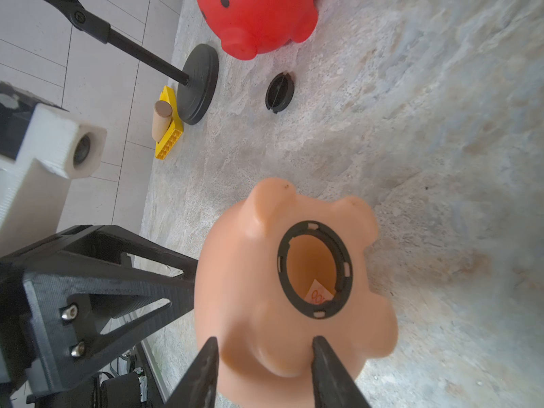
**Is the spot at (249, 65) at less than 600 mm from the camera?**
Yes

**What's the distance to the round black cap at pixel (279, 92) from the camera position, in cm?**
24.4 cm

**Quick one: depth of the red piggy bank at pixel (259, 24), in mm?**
199 mm

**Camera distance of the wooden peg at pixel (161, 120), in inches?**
16.1 in

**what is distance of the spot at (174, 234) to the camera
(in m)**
0.398 m

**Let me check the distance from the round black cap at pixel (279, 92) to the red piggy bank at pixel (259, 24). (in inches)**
2.3 in

